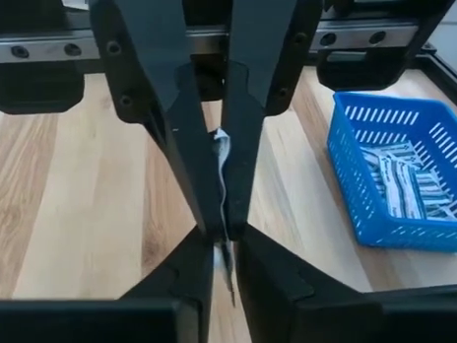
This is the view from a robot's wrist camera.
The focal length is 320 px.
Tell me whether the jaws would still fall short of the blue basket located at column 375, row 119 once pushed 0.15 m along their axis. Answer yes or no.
yes
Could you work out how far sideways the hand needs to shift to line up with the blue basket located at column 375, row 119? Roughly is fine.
right 17 cm
